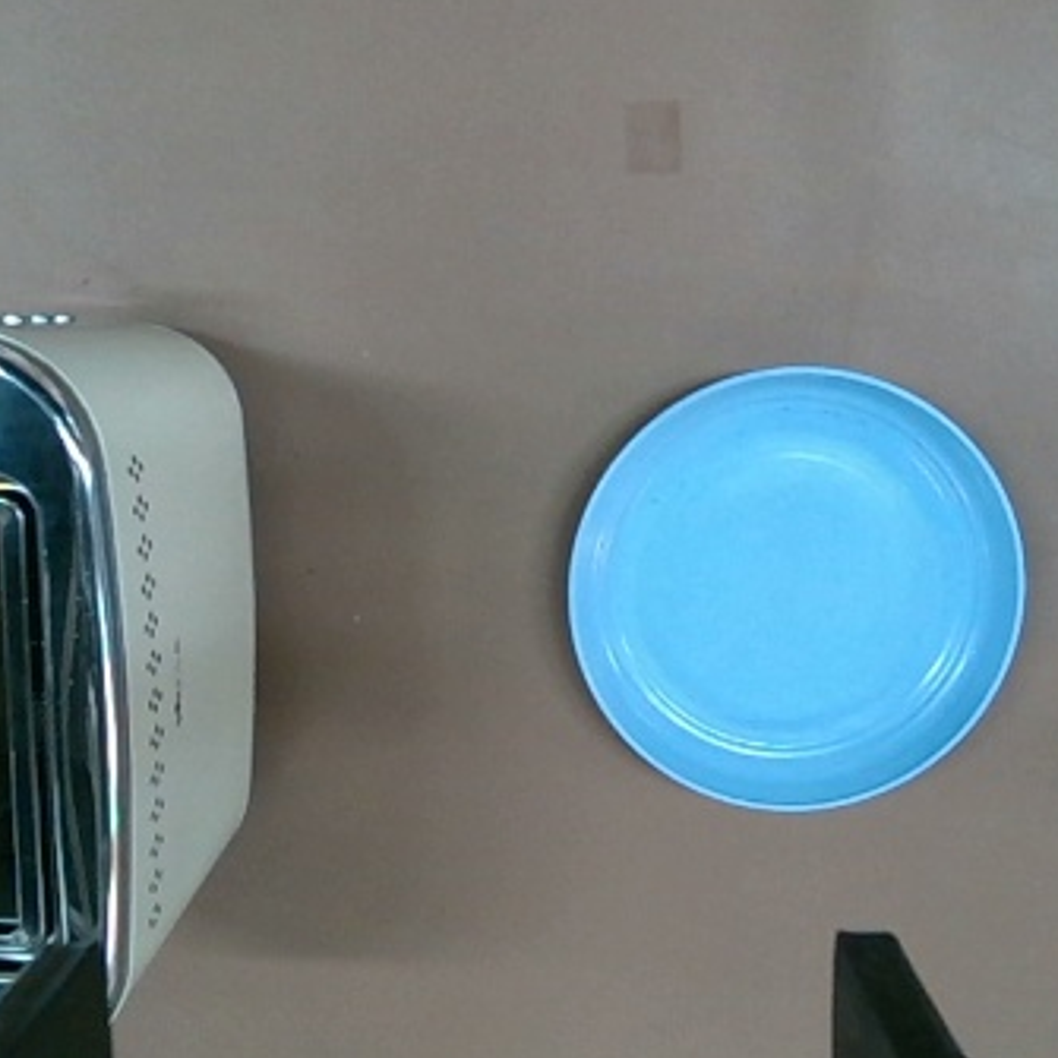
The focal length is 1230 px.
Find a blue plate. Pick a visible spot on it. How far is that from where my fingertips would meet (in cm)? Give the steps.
Where the fingertips would meet: at (479, 965), depth ~ 16.4 cm
Blue plate: at (794, 582), depth ~ 54.6 cm
Ahead = object depth - fingertip depth = 54.6 - 16.4 = 38.2 cm
Right of the fingertips ~ 11.6 cm
Down from the fingertips ~ -2.7 cm
Total distance = sqrt(ahead**2 + right**2 + down**2) = sqrt(38.2**2 + 11.6**2 + (-2.7)**2) = 40.0 cm
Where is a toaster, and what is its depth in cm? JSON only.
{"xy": [11, 481], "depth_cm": 36.5}
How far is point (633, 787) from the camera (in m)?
0.57
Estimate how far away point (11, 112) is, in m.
0.52
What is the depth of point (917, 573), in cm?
54.3
